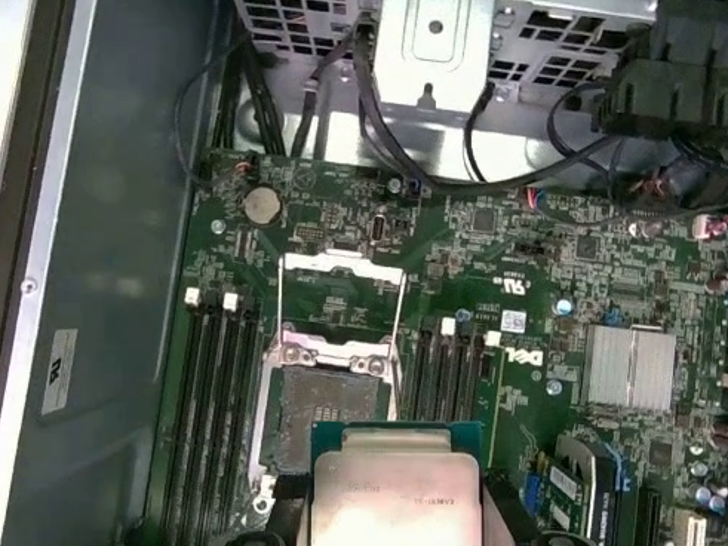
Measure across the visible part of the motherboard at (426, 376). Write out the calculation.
Real span ≈ 30.3 cm
Endpoints: (168, 350), (722, 407)
Apparent span = √((722 − 168)² + (407 − 350)²) = 557 px
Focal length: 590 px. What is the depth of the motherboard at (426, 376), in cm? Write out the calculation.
Depth = focal length × real span ÷ apparent span = 590 × 30.3 ÷ 557 = 32.1 cm
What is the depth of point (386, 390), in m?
0.32
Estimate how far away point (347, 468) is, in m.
0.15
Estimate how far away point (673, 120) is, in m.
0.26
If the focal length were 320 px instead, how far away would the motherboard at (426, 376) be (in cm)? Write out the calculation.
Depth = focal length × real span ÷ apparent span = 320 × 30.3 ÷ 557 = 17.4 cm
